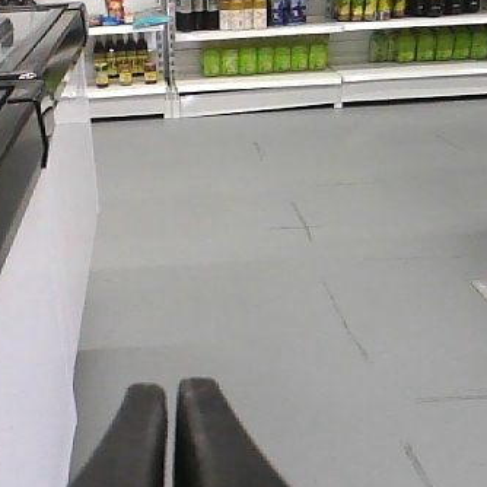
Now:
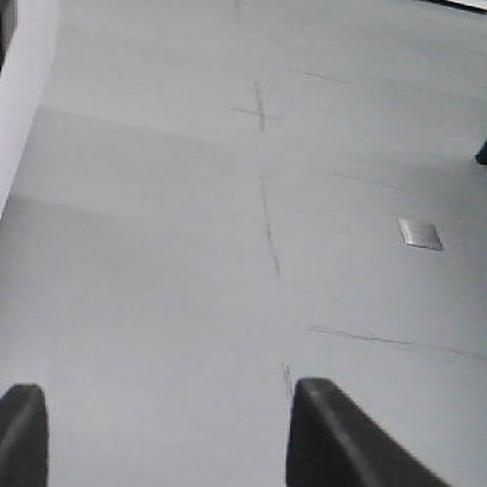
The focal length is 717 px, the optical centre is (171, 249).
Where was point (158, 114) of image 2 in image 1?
[208, 248]
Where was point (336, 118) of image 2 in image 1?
[379, 212]
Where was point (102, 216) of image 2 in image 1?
[178, 343]
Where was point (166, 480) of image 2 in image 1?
out of view
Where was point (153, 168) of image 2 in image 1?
[216, 292]
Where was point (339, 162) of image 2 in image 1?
[395, 247]
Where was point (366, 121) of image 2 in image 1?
[410, 208]
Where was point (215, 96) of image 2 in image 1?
[258, 221]
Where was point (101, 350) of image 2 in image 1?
hidden
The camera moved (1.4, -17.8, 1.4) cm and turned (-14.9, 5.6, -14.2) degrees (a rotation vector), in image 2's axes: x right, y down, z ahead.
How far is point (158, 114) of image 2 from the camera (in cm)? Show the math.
Match in image 1: (208, 248)
Lens distortion: small
Without the rotation = (208, 248) rotated by (14.9, -5.6, 14.2) degrees = (161, 60)
Parallax in y = 60 − 114 = -54 px
Pixels from centre = 60 − 249 = -189 px
Depth = (focal length × move down − pixels from centre × move ahead) / parallax = (717 × (-17.8) − (-189) × 1.4) / (-54) = (-12762.6 − (-264.6)) / (-54) = -12498 / (-54) = 231.4 cm
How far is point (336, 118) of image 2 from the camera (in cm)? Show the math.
Match in image 1: (379, 212)
Lens distortion: small
Without the rotation = (379, 212) rotated by (14.9, -5.6, 14.2) degrees = (338, 69)
Parallax in y = 69 − 118 = -49 px
Pixels from centre = 69 − 249 = -180 px
Depth = (focal length × move down − pixels from centre × move ahead) / parallax = (717 × (-17.8) − (-180) × 1.4) / (-49) = (-12762.6 − (-252)) / (-49) = -12510.6 / (-49) = 255.3 cm
